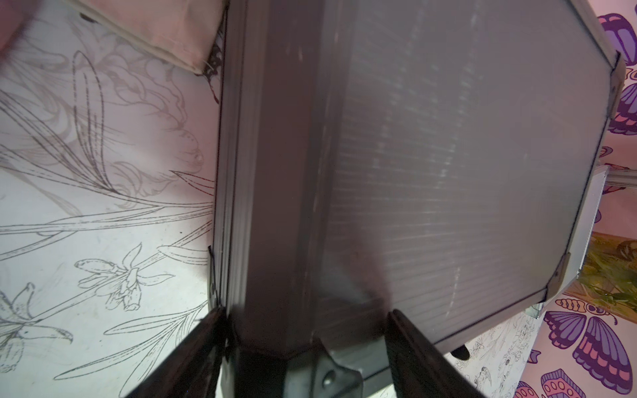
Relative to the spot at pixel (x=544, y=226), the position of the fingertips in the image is lower.
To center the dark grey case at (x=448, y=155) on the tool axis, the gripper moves 58mm to the right and 60mm up.
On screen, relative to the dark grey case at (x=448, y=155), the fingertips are lower.
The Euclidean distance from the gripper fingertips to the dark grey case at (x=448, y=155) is 88mm.
